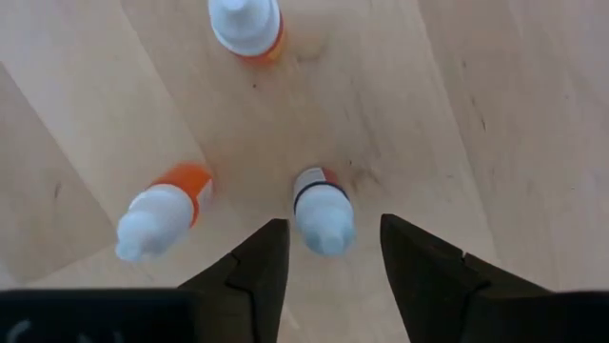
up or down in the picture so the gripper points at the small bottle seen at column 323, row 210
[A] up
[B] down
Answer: [A]
